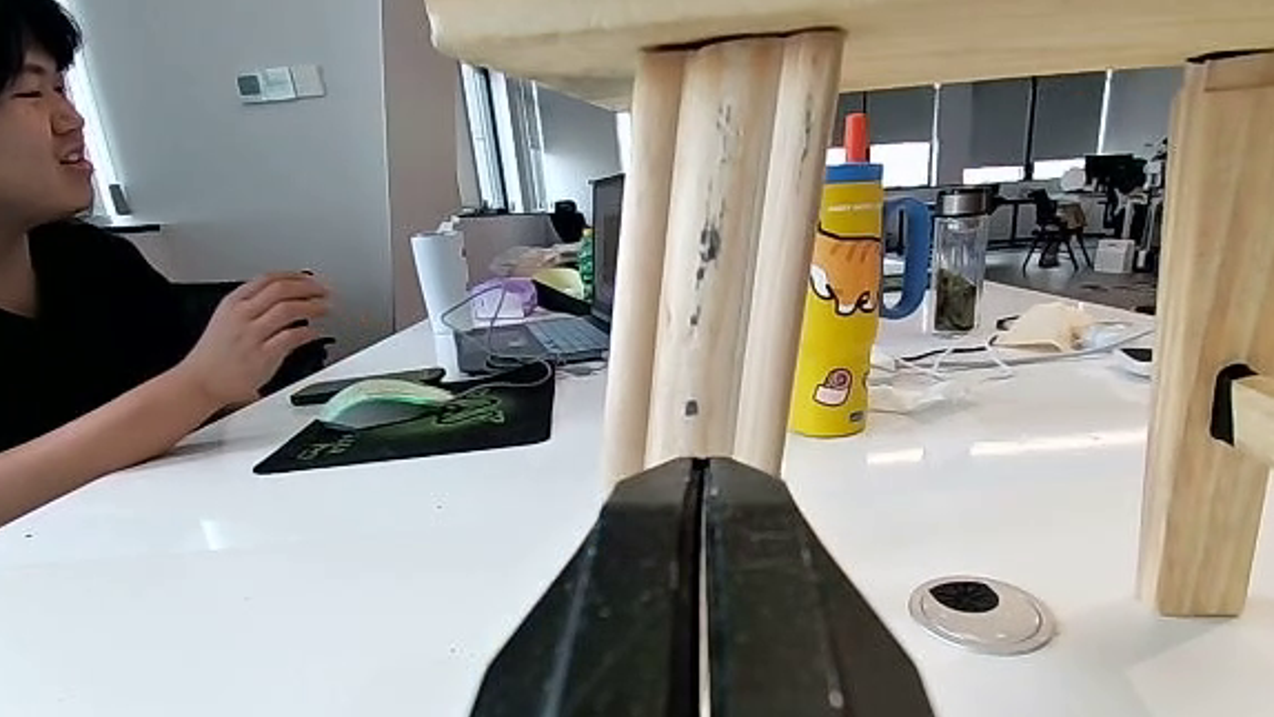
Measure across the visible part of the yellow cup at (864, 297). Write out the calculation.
Physical size: about 18.8 cm
Edge pixels: (843, 434), (882, 188)
Apparent size = sqrt((882 - 843)^2 + (434 - 188)^2) = 249 px
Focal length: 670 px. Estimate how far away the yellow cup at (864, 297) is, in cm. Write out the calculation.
Depth = focal length * physical size / apparent size = 670 * 18.8 / 249 = 50.6 cm
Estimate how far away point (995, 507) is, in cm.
40.1
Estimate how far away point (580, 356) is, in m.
0.900
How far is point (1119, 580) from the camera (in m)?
0.319
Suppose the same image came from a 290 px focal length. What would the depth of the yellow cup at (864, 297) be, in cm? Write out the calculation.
Depth = focal length * physical size / apparent size = 290 * 18.8 / 249 = 21.9 cm
